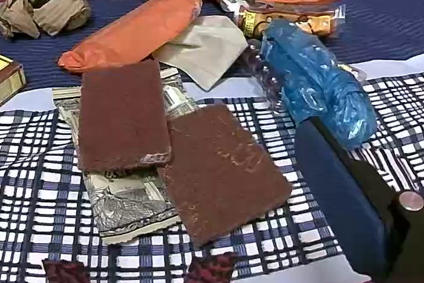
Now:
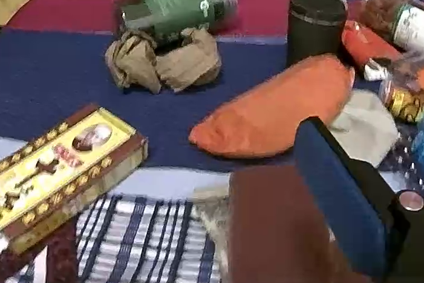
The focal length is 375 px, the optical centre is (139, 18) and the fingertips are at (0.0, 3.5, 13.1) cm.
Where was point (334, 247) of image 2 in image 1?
[167, 119]
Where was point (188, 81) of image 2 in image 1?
[60, 25]
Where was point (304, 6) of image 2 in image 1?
out of view
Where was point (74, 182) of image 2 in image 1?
out of view
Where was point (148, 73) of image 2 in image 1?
[26, 21]
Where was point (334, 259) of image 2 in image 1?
[168, 129]
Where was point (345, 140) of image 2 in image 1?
[196, 54]
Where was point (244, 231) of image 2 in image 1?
[89, 114]
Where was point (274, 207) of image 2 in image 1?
[115, 94]
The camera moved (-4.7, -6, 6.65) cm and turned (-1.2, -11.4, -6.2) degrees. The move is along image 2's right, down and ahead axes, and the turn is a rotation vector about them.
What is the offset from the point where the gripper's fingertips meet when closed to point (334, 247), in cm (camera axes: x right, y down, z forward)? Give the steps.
Same point in image 1: (167, 119)
Lens distortion: too large to triangulate
Depth ≈ 15.8 cm
Right of the camera ≈ 10.8 cm
Down from the camera ≈ 12.7 cm
Offset = (right, down, depth) - fingertips = (10.8, 12.7, 15.8) - (0.0, 3.5, 13.1) = (10.8, 9.2, 2.7) cm
Between the fingers? no
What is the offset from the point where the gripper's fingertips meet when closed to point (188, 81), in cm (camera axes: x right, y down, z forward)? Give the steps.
Same point in image 1: (60, 25)
Lens distortion: small
With the camera's turn undone = (60, 25) rotated by (1.2, 11.4, 6.2) degrees = (136, 13)
Shift in y = 13 - 81 = -68 px
Pixels from centre = 13 - 18 = -5 px
Depth = (focal length × move down - pixels from centre × move ahead) / shift = (375 × (-6) - (-5) × 6.65) / (-68) = (-2250 - (-33.25)) / (-68) = -2216.75 / (-68) = 32.6 cm
Right of the camera = (x - centre x) × depth / focal length = (188 - 139) × 32.6 / 375 = 4.3 cm
Down from the camera = (y - centre y) × depth / focal length = (81 - 18) × 32.6 / 375 = 5.5 cm
Offset = (right, down, depth) - fingertips = (4.3, 5.5, 32.6) - (0.0, 3.5, 13.1) = (4.3, 2.0, 19.5) cm
Between the fingers? no
